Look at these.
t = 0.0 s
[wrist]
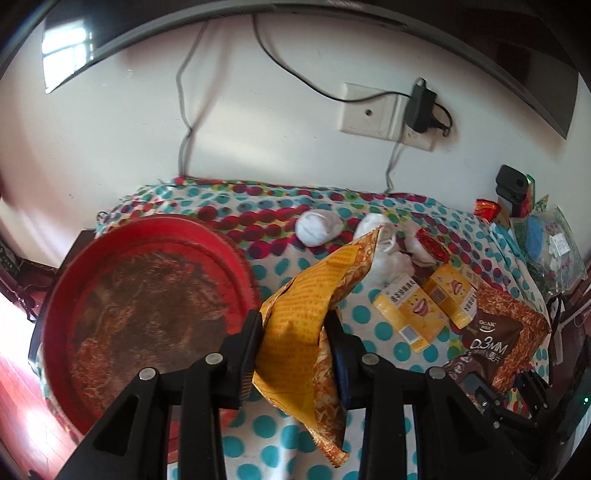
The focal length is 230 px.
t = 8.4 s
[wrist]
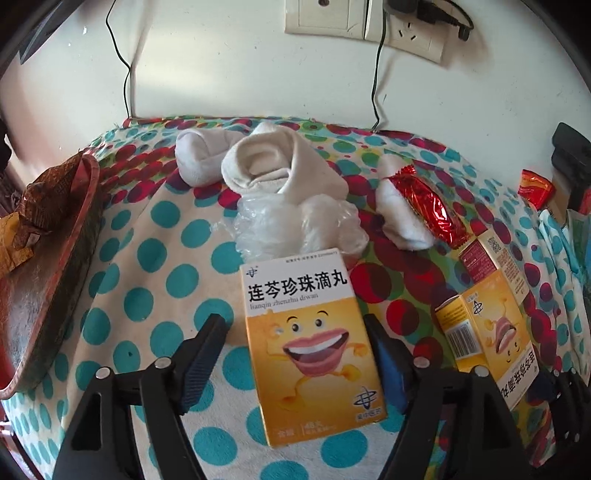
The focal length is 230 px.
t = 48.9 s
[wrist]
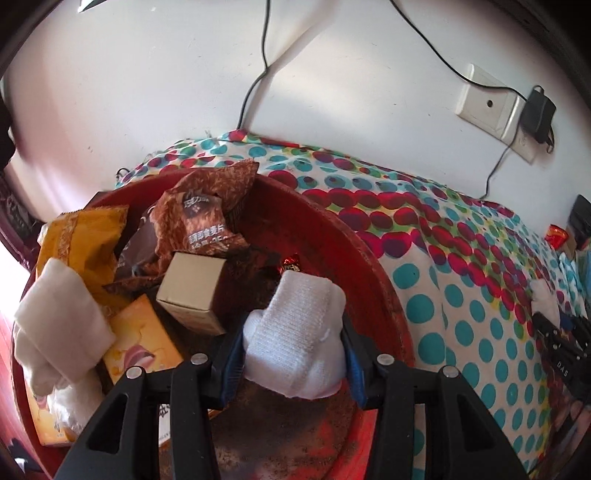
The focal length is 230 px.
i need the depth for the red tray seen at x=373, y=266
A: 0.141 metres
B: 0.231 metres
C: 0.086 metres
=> A: 0.141 metres
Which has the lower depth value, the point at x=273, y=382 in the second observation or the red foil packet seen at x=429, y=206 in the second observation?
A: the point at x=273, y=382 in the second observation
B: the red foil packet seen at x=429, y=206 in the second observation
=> A: the point at x=273, y=382 in the second observation
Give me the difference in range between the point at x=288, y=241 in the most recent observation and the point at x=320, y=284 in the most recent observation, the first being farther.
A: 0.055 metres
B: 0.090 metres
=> B: 0.090 metres
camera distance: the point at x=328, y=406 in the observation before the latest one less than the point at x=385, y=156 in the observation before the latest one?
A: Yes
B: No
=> A: Yes
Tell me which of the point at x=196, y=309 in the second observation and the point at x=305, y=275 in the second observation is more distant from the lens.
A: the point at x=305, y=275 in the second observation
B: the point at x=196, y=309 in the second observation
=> B: the point at x=196, y=309 in the second observation
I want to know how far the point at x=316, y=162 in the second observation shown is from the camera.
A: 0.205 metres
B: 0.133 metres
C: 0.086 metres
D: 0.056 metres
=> B: 0.133 metres
